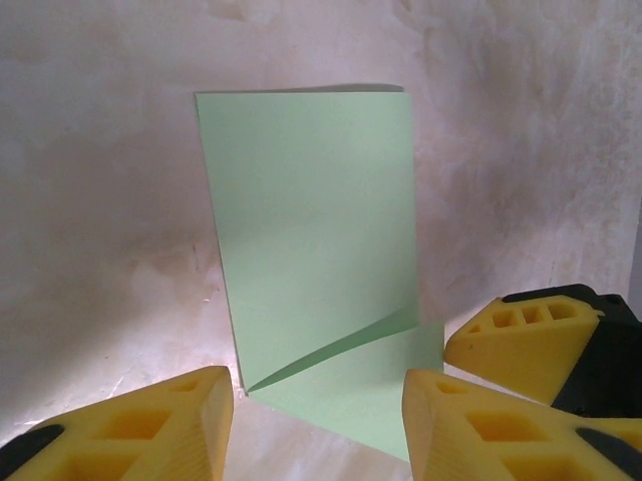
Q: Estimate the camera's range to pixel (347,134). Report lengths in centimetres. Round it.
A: 15
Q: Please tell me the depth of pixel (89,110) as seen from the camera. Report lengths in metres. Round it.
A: 0.10
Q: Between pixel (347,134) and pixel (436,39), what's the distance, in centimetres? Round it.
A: 8
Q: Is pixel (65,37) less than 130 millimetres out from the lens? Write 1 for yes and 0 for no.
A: 1
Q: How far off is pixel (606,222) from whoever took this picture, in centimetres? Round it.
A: 42
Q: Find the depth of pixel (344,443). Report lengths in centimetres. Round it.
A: 18
